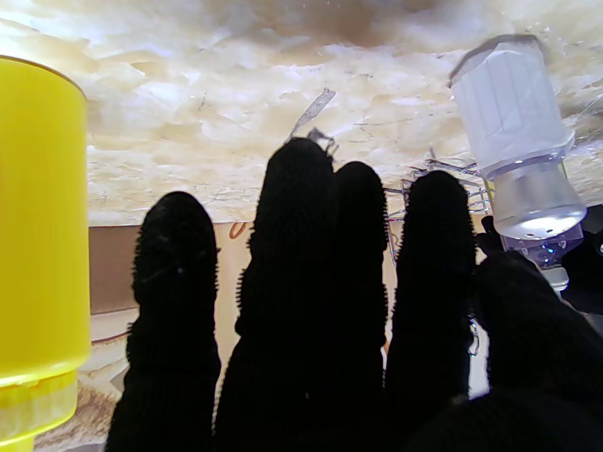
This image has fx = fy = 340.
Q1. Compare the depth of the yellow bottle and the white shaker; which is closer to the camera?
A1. The yellow bottle sits closer.

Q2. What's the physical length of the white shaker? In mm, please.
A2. 98 millimeters, roughly.

